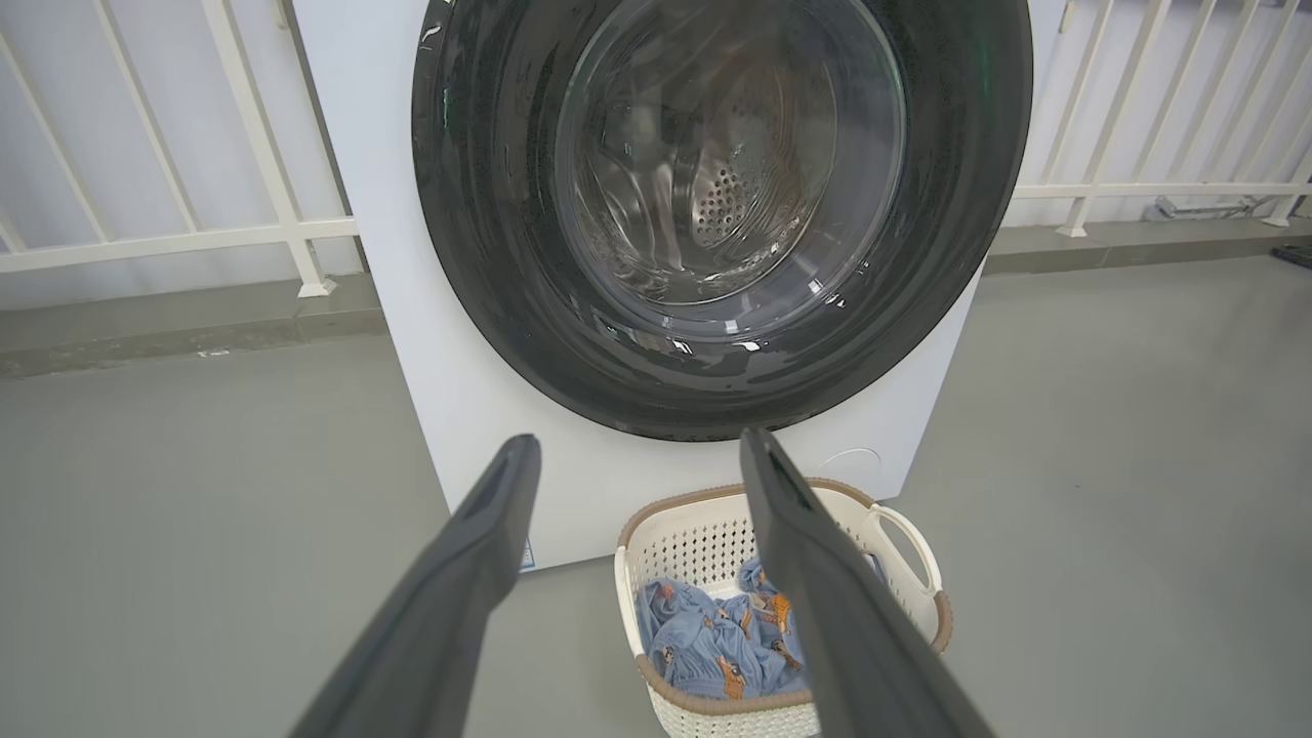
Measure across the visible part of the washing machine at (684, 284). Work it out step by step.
Physical size ≈ 51.3 cm
Edges: (376, 284), (976, 284)
Apparent size = 976 - 376 = 600 px
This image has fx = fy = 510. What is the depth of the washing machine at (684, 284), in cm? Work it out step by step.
Distance from the camera = focal length · physical size / apparent size = 510 · 51.3 / 600 = 43.6 cm
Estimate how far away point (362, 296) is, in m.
1.134
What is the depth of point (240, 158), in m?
1.033
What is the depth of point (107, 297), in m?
1.176
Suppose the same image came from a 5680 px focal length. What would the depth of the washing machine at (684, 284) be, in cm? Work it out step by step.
Distance from the camera = focal length · physical size / apparent size = 5680 · 51.3 / 600 = 485.6 cm
